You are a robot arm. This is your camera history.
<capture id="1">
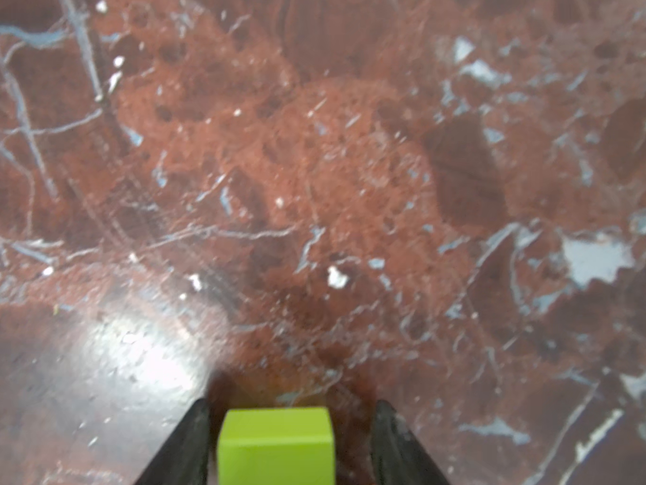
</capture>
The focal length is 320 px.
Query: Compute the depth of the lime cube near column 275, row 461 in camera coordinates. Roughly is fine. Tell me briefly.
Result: It's about 8 cm away.
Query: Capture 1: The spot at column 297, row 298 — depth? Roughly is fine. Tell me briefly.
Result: Roughly 10 cm from the viewpoint.
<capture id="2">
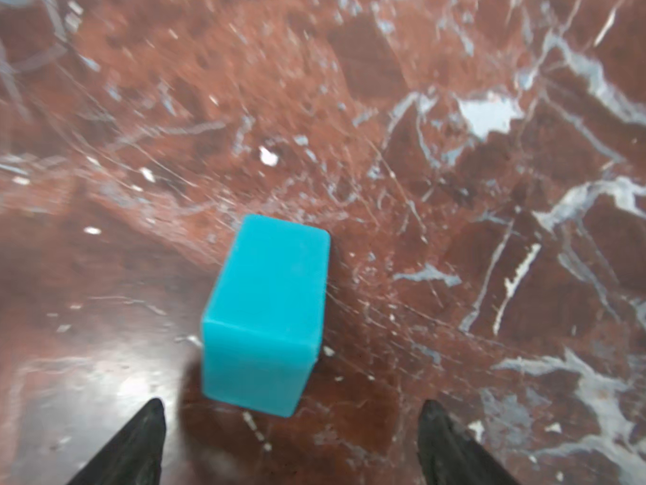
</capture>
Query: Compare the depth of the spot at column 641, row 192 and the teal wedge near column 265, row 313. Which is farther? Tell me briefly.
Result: I think the spot at column 641, row 192.
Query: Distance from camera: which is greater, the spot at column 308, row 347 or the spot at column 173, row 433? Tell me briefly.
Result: The spot at column 173, row 433 is deeper.
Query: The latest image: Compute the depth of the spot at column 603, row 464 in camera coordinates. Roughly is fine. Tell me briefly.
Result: I'd estimate 12 cm.
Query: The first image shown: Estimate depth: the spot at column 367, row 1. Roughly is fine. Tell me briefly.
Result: Approximately 9 cm.
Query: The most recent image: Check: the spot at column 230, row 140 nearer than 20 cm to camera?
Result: Yep.
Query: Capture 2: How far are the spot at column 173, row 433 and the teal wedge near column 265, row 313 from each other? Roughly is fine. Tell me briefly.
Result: Estimated: 6 cm.
